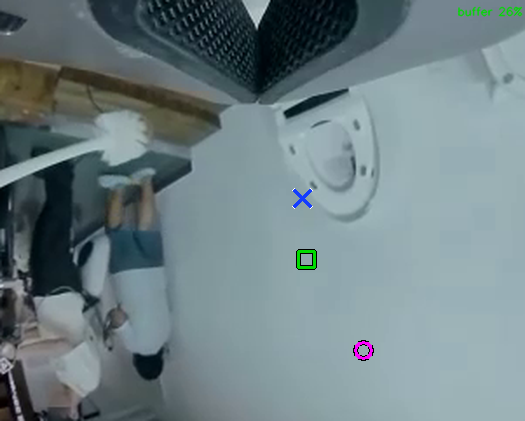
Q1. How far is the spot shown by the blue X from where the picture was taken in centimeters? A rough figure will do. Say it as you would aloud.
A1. One hundred thirty-eight centimetres.

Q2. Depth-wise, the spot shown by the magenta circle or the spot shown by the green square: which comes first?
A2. The spot shown by the magenta circle.

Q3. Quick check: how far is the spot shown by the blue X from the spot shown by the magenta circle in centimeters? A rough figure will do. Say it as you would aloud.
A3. Eighty-two centimetres.

